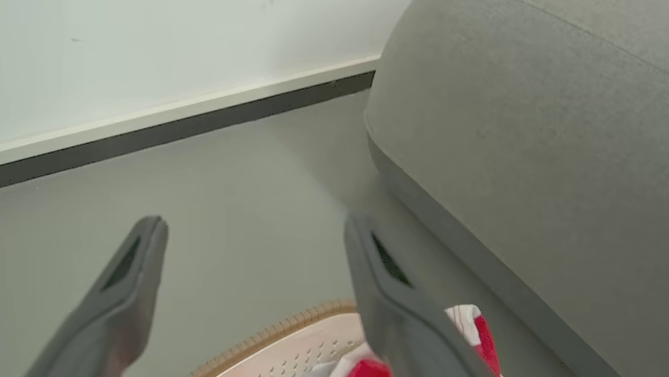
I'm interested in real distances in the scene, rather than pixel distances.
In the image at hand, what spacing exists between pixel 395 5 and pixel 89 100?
1.786ft

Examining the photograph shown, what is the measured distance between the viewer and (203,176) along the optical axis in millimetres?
657

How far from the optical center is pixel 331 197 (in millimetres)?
677

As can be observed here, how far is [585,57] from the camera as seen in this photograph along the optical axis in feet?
1.33

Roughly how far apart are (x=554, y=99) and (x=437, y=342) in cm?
39.3

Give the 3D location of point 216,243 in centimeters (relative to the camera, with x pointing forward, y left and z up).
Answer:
(57.1, 15.6, -7.4)

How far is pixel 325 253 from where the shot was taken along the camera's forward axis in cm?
59.7

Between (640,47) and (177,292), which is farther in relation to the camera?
(177,292)

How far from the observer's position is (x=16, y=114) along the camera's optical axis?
0.52 m

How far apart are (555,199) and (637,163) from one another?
7.0 cm

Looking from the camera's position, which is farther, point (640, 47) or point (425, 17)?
point (425, 17)

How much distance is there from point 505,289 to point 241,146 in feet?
1.42

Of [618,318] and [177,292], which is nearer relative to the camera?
[618,318]

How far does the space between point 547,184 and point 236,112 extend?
1.588 ft

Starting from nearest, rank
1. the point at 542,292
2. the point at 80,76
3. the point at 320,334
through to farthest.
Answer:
the point at 320,334 < the point at 542,292 < the point at 80,76

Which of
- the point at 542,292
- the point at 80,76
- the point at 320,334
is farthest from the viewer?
the point at 80,76

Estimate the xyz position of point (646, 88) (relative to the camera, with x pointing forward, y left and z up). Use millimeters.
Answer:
(378, -234, 76)

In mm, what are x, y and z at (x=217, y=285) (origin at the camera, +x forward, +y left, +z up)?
(526, 143, -120)

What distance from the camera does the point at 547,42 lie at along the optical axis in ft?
1.39

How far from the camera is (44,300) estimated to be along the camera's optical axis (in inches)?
18.06

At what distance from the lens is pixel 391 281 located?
0.286 feet

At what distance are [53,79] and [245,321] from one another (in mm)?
399

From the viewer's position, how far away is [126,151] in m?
0.65
